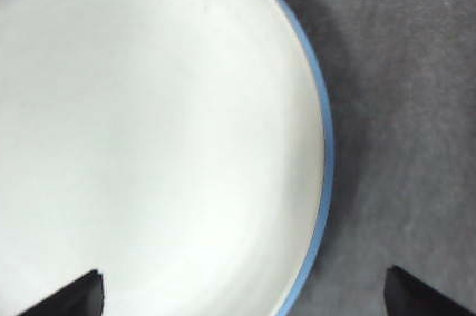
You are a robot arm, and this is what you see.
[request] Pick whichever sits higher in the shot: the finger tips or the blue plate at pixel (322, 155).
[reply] the blue plate at pixel (322, 155)
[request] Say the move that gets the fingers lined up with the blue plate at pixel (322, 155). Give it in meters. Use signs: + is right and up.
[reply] 0.028, 0.008
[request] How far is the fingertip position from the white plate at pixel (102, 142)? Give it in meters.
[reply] 0.135
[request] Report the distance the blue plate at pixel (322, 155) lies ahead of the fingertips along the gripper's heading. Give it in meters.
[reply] 0.070
